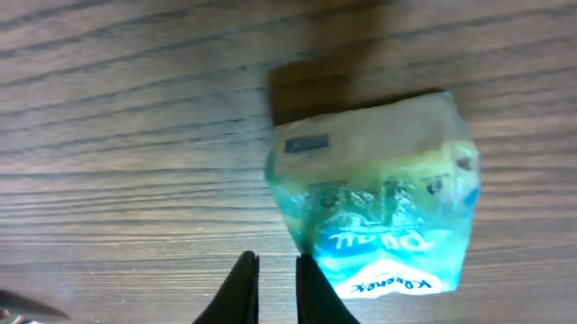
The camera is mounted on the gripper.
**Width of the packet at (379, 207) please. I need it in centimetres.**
That'd be about 4.9 centimetres.

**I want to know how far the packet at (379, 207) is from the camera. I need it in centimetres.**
It's roughly 7.3 centimetres from the lens.

